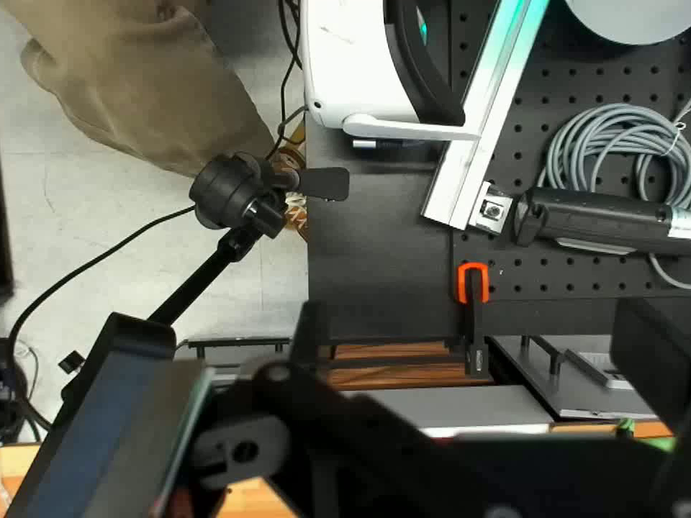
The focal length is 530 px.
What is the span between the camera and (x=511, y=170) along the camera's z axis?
516mm

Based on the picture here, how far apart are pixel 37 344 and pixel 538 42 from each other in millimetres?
1313

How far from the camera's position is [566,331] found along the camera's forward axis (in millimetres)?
536

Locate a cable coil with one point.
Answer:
(622,137)

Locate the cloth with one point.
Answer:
(661, 443)

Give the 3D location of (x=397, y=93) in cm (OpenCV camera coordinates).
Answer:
(3.8, -12.0, 38.1)

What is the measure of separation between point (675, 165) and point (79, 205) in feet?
4.150

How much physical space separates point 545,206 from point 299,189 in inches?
9.42

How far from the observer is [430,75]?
377 mm

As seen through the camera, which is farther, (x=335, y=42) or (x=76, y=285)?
(x=76, y=285)

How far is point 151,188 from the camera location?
130.0 cm

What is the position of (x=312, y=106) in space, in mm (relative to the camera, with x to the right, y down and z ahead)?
(-25, -114, 398)

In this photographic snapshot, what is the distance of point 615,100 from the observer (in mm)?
502

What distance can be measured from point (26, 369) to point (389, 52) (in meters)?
1.323

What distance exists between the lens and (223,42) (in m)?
1.256

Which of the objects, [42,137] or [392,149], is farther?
[42,137]

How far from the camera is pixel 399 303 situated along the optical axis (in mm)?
549

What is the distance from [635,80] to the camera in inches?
19.69

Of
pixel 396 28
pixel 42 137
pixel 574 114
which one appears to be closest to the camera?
pixel 396 28
